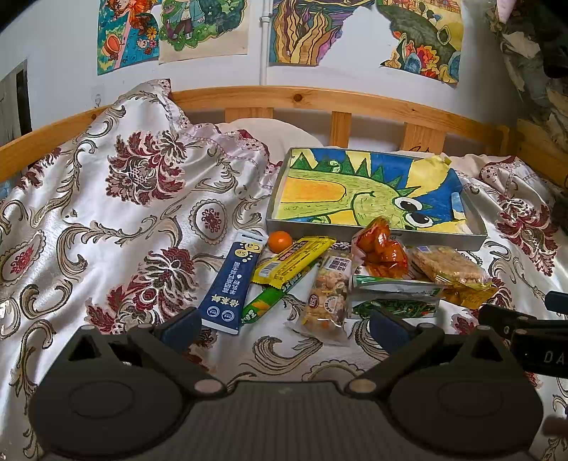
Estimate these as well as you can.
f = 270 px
- nearer the camera? the spot at pixel (437, 217) or the rice cracker pack seen at (447, 266)
- the rice cracker pack seen at (447, 266)
- Which one is deeper in the image, the grey tray seen at (319, 228) or the blue stick pack seen at (231, 284)?
- the grey tray
- For this image, determine the depth of the spot at pixel (66, 253).
- 0.226 metres
- I need to know: is the yellow bar seen at (293, 261) nearer the camera than the green vegetable packet seen at (394, 304) is? Yes or no?
- no
- Could you estimate how far the red-orange packet seen at (382, 250) is from the camera?
- 0.317 metres
- Is the nut bar seen at (328, 296) set back farther from the camera than the wooden headboard rail seen at (320, 103)? Yes or no?
- no
- what is distance of the pillow seen at (270, 135) to the camera
- 0.556 metres
